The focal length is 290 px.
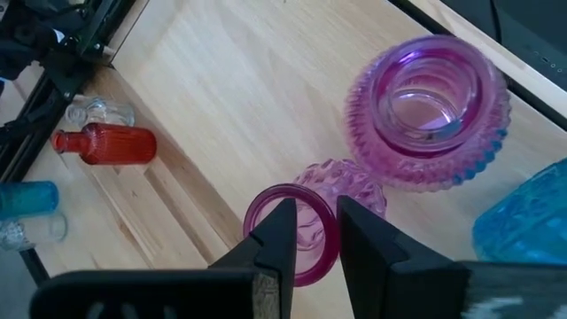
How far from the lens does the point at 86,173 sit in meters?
0.521

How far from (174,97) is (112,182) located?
32.5 cm

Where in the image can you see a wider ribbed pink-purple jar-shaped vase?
(430,115)

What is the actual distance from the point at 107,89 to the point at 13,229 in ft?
0.927

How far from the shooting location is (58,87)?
50.3 centimetres

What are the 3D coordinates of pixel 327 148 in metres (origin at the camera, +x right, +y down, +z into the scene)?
(0.028, -0.009, 0.212)

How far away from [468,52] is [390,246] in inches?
2.17

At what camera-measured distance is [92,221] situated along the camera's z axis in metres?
0.515

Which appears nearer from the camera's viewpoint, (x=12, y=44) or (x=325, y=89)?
(x=325, y=89)

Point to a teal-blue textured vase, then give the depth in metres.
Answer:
(523, 239), 0.102 metres

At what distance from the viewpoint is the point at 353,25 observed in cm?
20.6

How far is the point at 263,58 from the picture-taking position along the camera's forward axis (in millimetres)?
231

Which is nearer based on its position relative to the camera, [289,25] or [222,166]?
[289,25]

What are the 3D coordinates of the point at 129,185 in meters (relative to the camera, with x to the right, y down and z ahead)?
(-0.268, 0.043, 0.481)

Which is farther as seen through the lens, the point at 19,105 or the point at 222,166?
the point at 19,105

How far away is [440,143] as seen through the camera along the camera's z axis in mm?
87

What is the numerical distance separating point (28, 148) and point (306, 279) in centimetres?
68.8

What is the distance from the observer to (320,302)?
0.214 metres

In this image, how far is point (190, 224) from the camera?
1.430 feet
